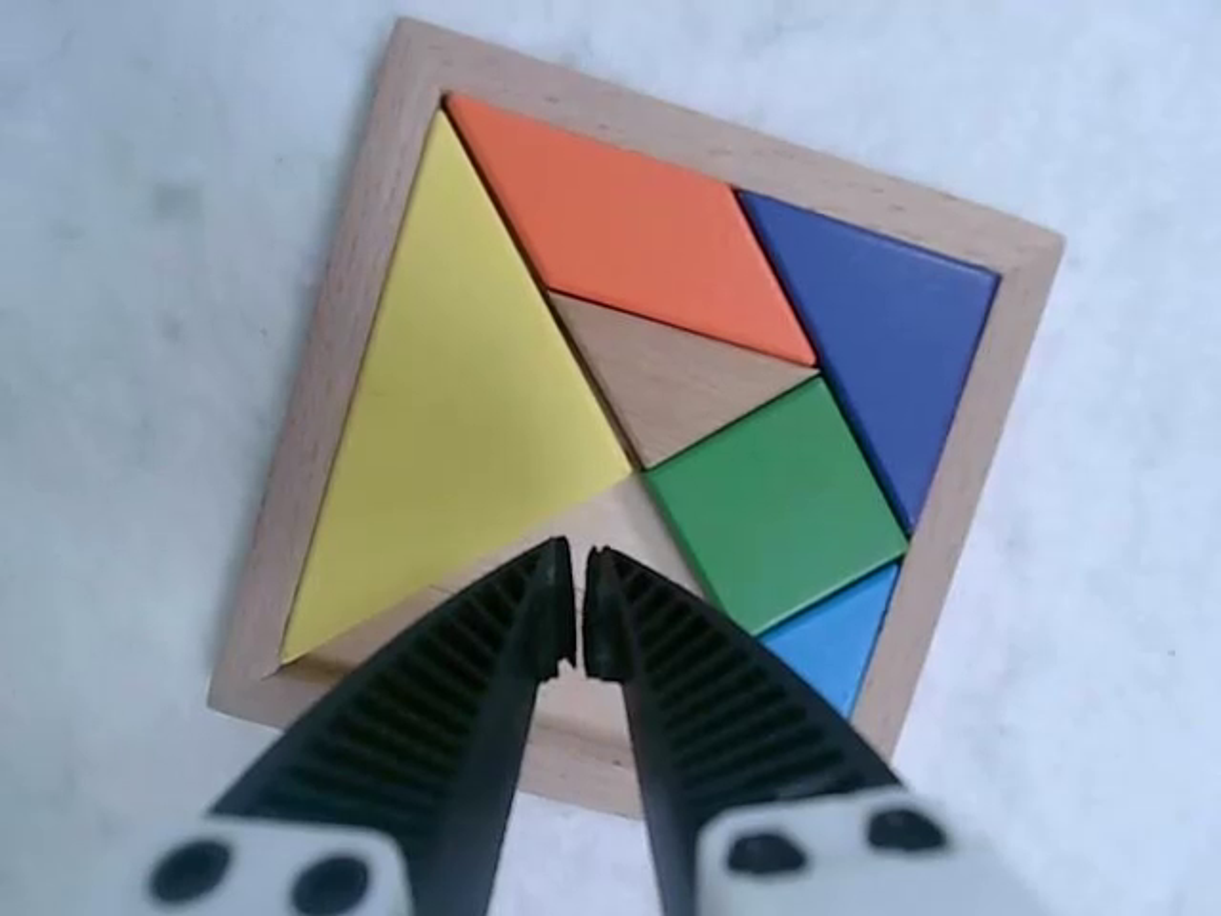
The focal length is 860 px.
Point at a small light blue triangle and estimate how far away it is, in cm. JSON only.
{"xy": [840, 642], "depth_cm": 15.7}
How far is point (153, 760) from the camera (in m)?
0.16
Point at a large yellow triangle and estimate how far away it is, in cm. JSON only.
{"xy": [449, 418], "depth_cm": 15.5}
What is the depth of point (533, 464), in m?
0.16
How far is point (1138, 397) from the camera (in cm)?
16.3
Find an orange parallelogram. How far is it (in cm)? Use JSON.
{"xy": [630, 220], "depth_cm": 15.1}
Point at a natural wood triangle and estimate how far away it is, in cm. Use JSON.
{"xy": [680, 380], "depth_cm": 15.3}
